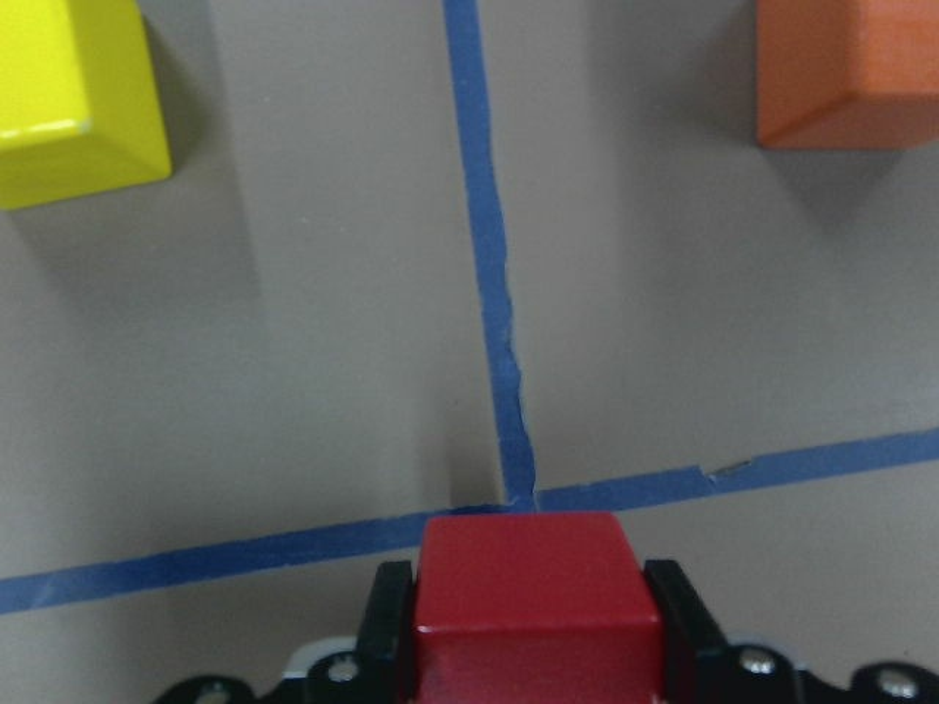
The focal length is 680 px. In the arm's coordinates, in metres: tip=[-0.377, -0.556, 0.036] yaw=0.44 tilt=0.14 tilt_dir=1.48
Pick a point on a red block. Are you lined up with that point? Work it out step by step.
Red block: pixel (531, 600)
Spot straight below the gripper: (526, 598)
Error right in the image ≈ -0.002 m
Error up in the image ≈ 0.008 m
Image right, in the arm's axes = (cos(yaw), sin(yaw)) = (cos(0.44), sin(0.44)) = (0.905, 0.426)
Image up, in the arm's axes = (-sin(yaw), cos(yaw)) = (-0.426, 0.905)
Move = error right * image right + error up * image up = -0.002 * (0.905, 0.426) + 0.008 * (-0.426, 0.905) = (-0.005, 0.006) m
Target = tip + move = (-0.377, -0.556) + (-0.005, 0.006) = (-0.382, -0.550) m
Distance to move = sqrt((-0.005)^2 + 0.006^2) = 0.008 m
Lined up (within 0.02 m)? 0.008 < 0.02, so yes
